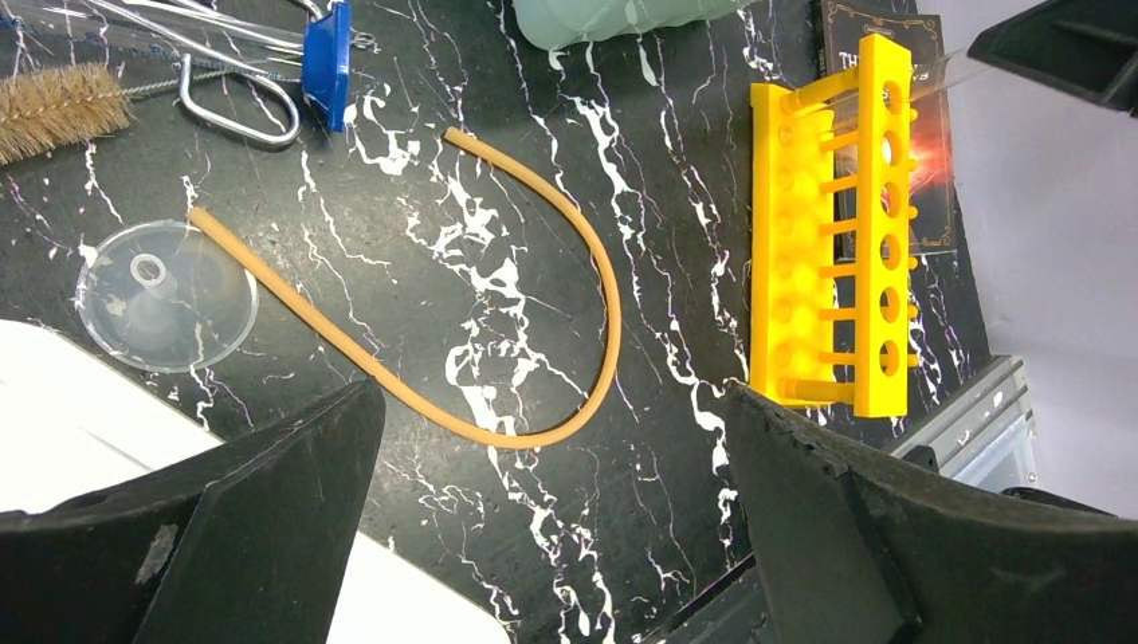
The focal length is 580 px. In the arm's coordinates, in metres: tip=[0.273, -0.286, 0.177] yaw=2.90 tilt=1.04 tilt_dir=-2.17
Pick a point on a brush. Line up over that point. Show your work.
Brush: pixel (61, 108)
Spot straight below the gripper: (390, 381)
Offset right in the picture ≈ -0.127 m
Offset up in the picture ≈ 0.103 m
Picture right, in the arm's axes = (cos(yaw), sin(yaw)) = (cos(2.90), sin(2.90)) = (-0.971, 0.239)
Picture up, in the arm's axes = (-sin(yaw), cos(yaw)) = (-0.239, -0.971)
Move = offset right × picture right + offset up × picture up = -0.127 × (-0.971, 0.239) + 0.103 × (-0.239, -0.971) = (0.099, -0.130) m
Goal = tip + move = (0.273, -0.286) + (0.099, -0.130) = (0.372, -0.416) m
Distance to move = √(0.099² + (-0.130)²) = 0.163 m
Lined up before moving (within 0.02 m)? 0.163 ≥ 0.02, so no
